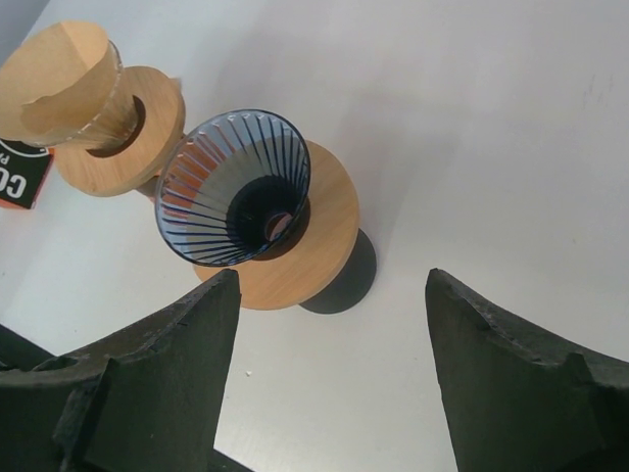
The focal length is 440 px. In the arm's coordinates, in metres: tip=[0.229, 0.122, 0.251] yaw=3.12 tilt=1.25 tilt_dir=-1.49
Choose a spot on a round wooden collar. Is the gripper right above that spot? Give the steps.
Round wooden collar: at (284, 280)
Spot straight below the gripper: (415, 341)
Error right in the image ≈ -0.063 m
Error up in the image ≈ 0.026 m
Image right, in the arm's axes = (cos(yaw), sin(yaw)) = (cos(3.12), sin(3.12)) = (-1.000, 0.022)
Image up, in the arm's axes = (-sin(yaw), cos(yaw)) = (-0.022, -1.000)
Move = error right · image right + error up · image up = -0.063 · (-1.000, 0.022) + 0.026 · (-0.022, -1.000) = (0.062, -0.027) m
Target = tip + move = (0.229, 0.122) + (0.062, -0.027) = (0.291, 0.095) m
Distance to move = √(0.062² + (-0.027)²) = 0.068 m
Lined up (within 0.02 m)? 0.068 ≥ 0.02, so no
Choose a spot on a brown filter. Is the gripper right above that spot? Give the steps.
Brown filter: at (58, 101)
Spot straight below the gripper: (415, 341)
Error right in the image ≈ -0.198 m
Error up in the image ≈ 0.137 m
Image right, in the arm's axes = (cos(yaw), sin(yaw)) = (cos(3.12), sin(3.12)) = (-1.000, 0.022)
Image up, in the arm's axes = (-sin(yaw), cos(yaw)) = (-0.022, -1.000)
Move = error right · image right + error up · image up = -0.198 · (-1.000, 0.022) + 0.137 · (-0.022, -1.000) = (0.195, -0.141) m
Target = tip + move = (0.229, 0.122) + (0.195, -0.141) = (0.424, -0.019) m
Distance to move = √(0.195² + (-0.141)²) = 0.241 m
Lined up (within 0.02 m)? 0.241 ≥ 0.02, so no
